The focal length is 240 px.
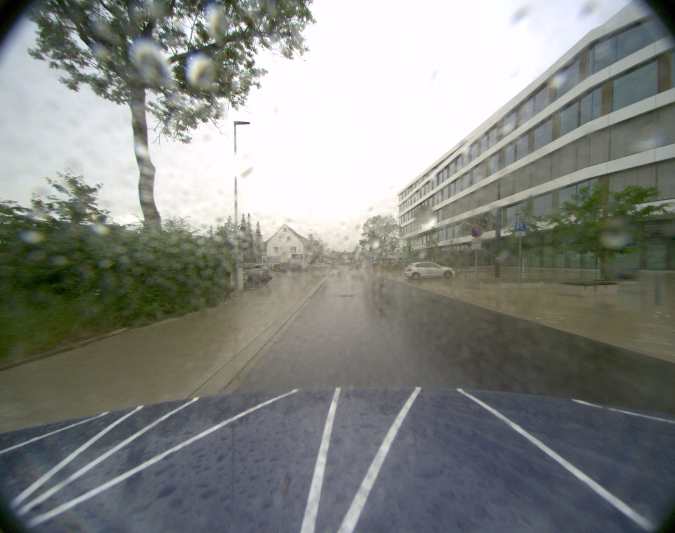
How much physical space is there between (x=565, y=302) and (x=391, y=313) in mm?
7496

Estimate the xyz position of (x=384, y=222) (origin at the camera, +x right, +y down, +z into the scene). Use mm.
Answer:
(11750, -12028, 60703)

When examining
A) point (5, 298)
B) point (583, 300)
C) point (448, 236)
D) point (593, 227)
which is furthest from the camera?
point (448, 236)

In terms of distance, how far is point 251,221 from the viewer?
63.7 meters

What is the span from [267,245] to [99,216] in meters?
57.1

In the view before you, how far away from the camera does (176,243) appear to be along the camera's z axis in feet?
24.6

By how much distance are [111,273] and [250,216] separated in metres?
62.4

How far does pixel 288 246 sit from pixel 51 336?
58.7 m

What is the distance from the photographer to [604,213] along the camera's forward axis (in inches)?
582

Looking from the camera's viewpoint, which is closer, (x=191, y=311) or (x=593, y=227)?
(x=191, y=311)

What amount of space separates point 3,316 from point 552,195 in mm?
38667

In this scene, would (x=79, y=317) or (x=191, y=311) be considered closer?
(x=79, y=317)

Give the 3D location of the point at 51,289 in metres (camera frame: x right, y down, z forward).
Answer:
(-7.13, 0.51, 5.89)

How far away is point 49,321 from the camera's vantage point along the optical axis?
4645 mm

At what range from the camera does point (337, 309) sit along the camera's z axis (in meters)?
8.79

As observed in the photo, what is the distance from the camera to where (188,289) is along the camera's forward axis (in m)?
7.38

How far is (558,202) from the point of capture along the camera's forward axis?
26.0 meters

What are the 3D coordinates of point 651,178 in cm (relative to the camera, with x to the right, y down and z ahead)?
(2532, -734, 1920)

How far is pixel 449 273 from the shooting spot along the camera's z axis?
19.3m

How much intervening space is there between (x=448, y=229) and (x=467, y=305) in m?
49.9

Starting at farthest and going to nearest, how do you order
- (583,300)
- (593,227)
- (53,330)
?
1. (593,227)
2. (583,300)
3. (53,330)

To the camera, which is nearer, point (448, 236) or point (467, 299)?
point (467, 299)

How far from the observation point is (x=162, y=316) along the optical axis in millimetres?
6723
